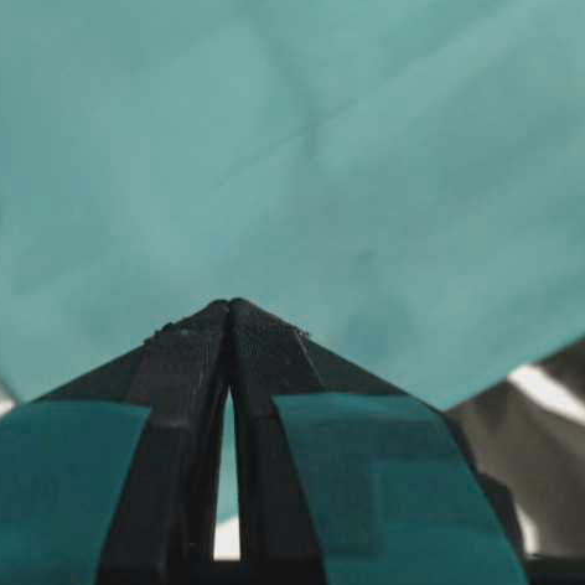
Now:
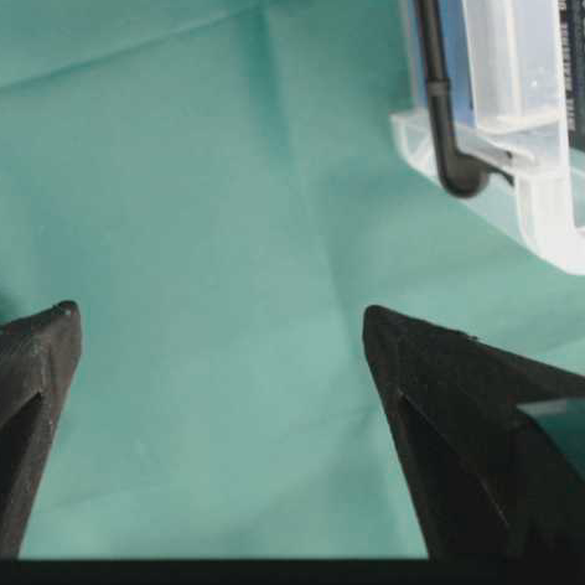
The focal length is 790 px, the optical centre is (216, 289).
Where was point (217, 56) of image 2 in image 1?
out of view
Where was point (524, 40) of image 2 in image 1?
out of view
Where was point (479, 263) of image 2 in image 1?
out of view
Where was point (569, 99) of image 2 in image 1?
out of view
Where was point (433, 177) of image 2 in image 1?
out of view
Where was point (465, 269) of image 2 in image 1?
out of view
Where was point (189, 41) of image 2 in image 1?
out of view
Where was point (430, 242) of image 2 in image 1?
out of view
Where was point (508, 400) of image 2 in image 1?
on the gripper
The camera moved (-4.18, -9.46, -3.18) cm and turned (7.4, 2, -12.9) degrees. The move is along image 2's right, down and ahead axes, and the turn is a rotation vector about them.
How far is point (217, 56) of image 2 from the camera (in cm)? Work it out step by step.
Same point in image 1: out of view, so can't triangulate
Depth by eye ≈ 39.3 cm
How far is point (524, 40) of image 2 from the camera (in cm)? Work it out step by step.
Same point in image 1: out of view, so can't triangulate
Depth by eye ≈ 24.7 cm
